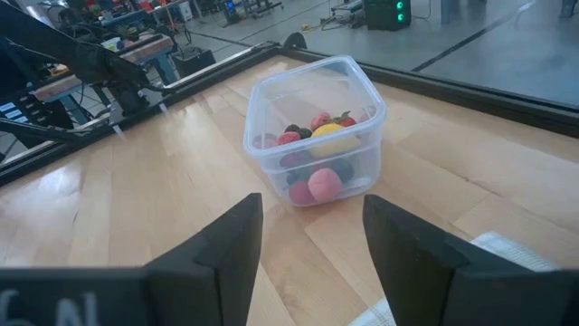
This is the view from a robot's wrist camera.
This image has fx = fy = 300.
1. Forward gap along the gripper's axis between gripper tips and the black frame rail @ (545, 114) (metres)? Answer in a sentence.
The approach depth from the fingertips to the black frame rail @ (545, 114) is about 0.196 metres.
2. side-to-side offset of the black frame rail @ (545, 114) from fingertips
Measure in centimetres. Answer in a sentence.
In the left-right direction, the black frame rail @ (545, 114) is displaced from the claw by 24.6 centimetres to the right.
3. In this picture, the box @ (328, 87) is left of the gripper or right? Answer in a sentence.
The lateral correction needed for the box @ (328, 87) is to the right.
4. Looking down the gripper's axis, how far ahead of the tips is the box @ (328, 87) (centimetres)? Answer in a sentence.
Counting only the direction the gripper points, the box @ (328, 87) is ahead of the jaw tips by 28.8 centimetres.
